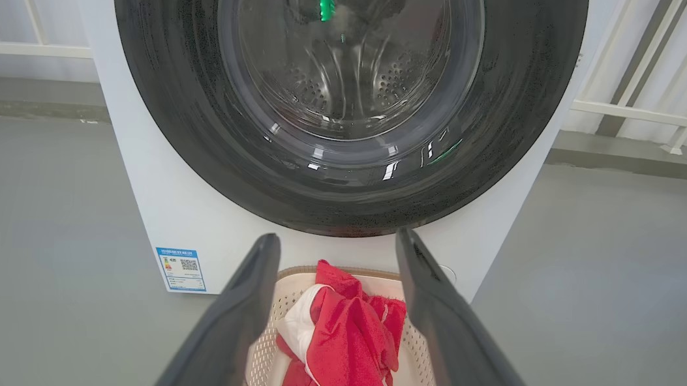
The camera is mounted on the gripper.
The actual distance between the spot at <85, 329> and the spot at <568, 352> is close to 82cm.
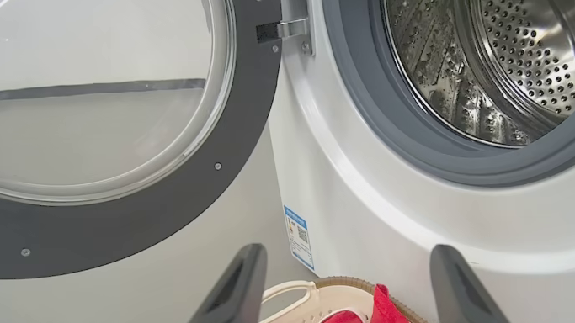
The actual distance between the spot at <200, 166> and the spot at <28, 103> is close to 17cm.
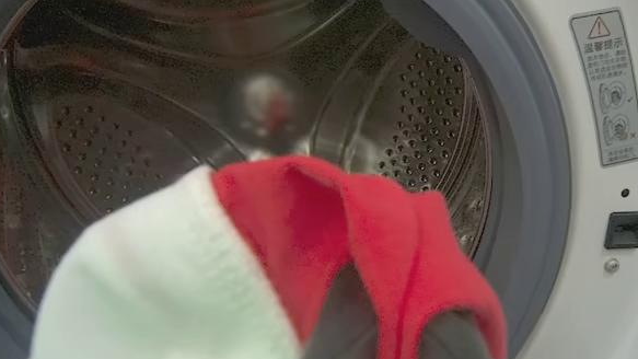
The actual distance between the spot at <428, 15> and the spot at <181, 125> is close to 36cm.
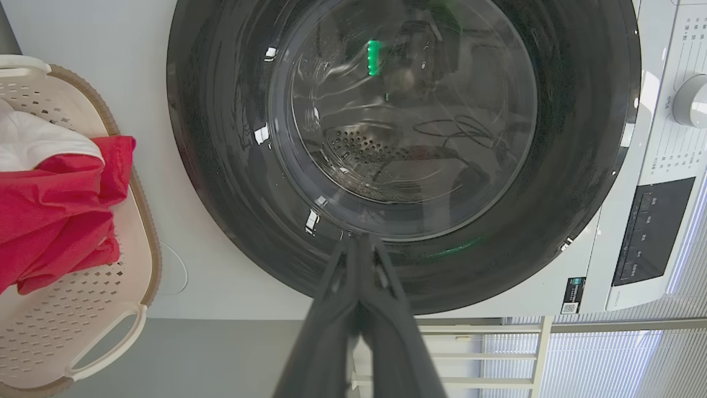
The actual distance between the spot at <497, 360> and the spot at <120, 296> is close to 152cm.
